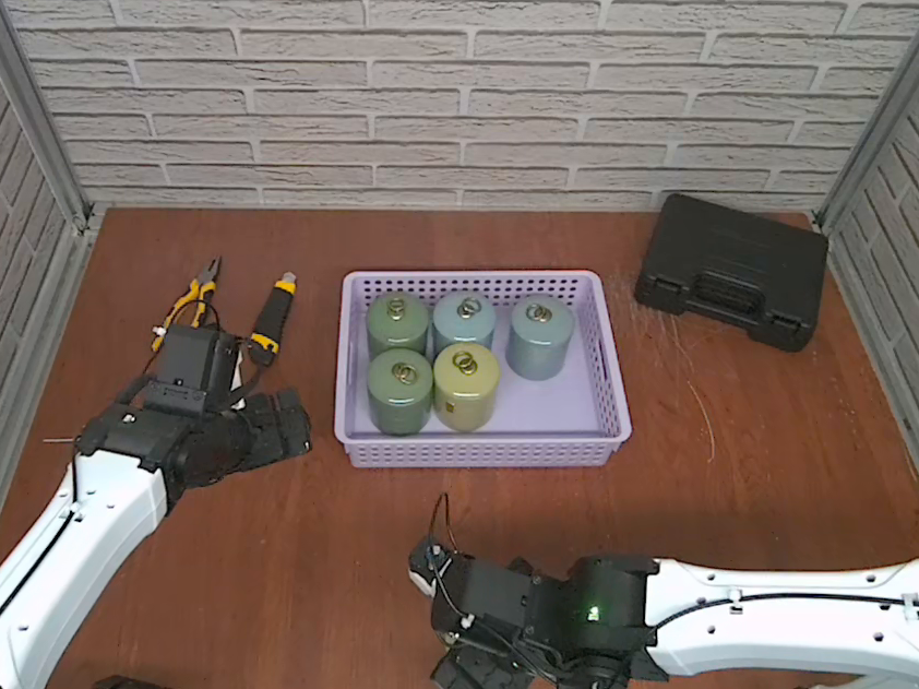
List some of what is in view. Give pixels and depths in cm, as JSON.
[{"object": "black plastic tool case", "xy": [765, 274], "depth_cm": 108.6}]
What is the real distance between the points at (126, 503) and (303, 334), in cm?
56.4
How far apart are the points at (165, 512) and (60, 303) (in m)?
0.681
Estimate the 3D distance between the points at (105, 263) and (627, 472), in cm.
78.9
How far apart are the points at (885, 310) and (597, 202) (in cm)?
44.0
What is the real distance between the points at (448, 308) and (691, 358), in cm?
34.5
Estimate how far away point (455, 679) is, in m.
0.683
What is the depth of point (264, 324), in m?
1.085
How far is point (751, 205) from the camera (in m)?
1.252
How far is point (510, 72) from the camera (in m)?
1.080
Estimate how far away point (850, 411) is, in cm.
101.5
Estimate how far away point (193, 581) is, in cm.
87.6
